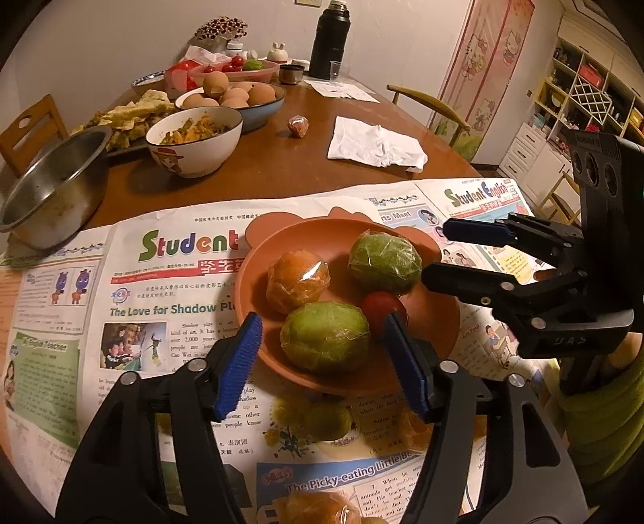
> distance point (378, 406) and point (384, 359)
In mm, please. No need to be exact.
around 32 millimeters
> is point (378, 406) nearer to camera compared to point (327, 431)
no
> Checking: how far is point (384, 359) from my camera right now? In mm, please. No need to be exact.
around 153 millimeters
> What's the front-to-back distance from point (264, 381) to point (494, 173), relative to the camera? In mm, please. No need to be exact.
around 2260 millimeters
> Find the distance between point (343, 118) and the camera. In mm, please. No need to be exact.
around 417 millimeters
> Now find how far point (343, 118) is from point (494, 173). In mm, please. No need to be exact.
around 2989 millimeters
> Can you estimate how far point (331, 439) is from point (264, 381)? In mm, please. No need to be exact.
around 55 millimeters
